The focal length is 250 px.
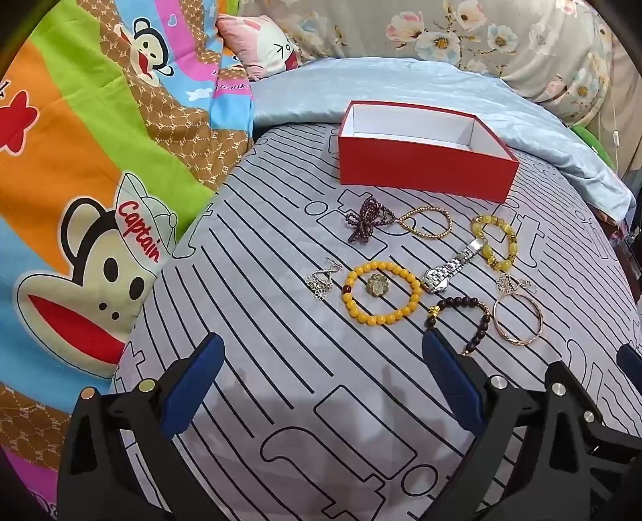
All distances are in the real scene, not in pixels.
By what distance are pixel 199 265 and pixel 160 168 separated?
0.547 feet

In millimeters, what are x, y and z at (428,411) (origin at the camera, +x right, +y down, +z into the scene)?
(75, 105, 137)

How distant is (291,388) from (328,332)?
0.172ft

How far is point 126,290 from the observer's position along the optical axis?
198 millimetres

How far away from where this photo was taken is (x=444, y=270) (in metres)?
0.205

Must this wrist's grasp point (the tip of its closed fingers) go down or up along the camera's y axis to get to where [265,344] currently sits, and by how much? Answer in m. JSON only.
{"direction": "down", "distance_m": 0.031}

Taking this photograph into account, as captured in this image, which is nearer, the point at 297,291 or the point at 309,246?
the point at 297,291

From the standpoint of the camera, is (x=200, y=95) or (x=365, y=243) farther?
(x=200, y=95)

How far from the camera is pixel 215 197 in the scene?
314 millimetres

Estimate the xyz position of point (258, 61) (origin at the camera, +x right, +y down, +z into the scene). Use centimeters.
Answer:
(-23.6, -75.2, 68.6)

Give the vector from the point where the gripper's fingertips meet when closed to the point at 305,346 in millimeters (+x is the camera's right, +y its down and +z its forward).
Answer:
(-12, 31, 50)

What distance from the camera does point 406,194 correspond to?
279mm

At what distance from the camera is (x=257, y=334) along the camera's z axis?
0.189m

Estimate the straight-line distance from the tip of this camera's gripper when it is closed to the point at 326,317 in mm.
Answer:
65

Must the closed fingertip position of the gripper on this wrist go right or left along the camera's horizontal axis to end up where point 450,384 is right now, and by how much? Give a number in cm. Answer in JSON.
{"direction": "right", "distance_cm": 5.2}

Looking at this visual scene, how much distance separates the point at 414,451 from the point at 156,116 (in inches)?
20.67

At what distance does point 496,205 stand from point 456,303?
0.173 m

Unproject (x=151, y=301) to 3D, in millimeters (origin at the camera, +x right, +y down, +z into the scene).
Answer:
(-178, 43, 212)

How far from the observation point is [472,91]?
1.948 ft

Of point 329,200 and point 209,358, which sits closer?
point 209,358

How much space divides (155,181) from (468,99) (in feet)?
2.512

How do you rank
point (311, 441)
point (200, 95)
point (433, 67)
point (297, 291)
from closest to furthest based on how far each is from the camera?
point (311, 441), point (297, 291), point (200, 95), point (433, 67)

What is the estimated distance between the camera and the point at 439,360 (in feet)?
0.305

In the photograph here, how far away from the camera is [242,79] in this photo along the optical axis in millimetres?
525

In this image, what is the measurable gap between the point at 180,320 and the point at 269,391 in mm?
107

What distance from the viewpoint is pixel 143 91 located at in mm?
242

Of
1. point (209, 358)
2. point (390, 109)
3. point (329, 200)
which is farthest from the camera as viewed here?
point (390, 109)
